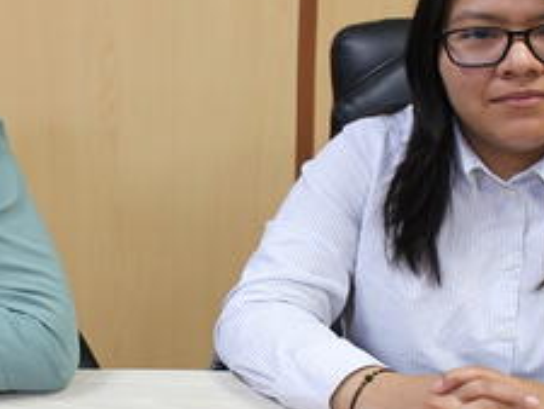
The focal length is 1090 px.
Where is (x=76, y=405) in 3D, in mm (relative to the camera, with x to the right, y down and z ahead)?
(-210, 215, 1154)

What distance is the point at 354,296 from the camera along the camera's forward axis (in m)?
1.47

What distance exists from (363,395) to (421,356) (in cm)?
31

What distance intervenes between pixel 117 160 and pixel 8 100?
0.27 meters

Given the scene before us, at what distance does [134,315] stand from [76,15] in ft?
2.24

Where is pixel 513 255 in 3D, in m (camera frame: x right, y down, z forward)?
(0.30, 0.06, 1.40)

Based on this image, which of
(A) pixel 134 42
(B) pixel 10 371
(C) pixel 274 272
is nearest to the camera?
(B) pixel 10 371

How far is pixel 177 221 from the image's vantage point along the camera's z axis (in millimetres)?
2384

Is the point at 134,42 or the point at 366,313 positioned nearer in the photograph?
the point at 366,313

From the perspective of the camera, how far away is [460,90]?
137cm

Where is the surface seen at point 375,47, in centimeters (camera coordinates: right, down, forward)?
(15, -24, 167)

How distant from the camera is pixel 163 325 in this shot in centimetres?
245

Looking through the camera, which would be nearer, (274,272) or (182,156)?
(274,272)

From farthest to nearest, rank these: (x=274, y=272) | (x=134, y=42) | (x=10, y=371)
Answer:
(x=134, y=42) > (x=274, y=272) > (x=10, y=371)

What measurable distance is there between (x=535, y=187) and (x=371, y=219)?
0.21m

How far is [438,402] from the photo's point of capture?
41.3 inches

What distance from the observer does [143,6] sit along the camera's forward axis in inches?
88.3

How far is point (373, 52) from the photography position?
1672mm

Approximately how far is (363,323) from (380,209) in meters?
0.15

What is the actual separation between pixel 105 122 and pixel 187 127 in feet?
0.58

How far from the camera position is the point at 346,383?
3.71 feet

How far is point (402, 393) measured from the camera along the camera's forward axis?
1087 millimetres
